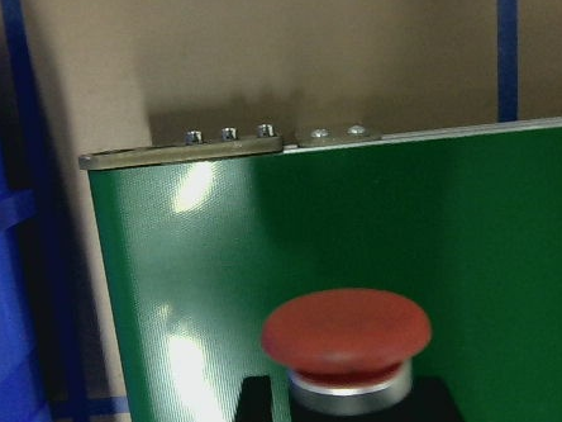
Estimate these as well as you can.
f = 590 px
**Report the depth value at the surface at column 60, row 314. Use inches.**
12.5 inches

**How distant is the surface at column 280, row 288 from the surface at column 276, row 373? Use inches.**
2.7 inches

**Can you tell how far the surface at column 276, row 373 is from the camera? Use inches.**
6.8 inches

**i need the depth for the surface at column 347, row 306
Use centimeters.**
16.0 centimeters

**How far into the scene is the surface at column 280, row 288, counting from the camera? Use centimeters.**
23.9 centimeters

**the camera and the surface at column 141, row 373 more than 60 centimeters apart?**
no

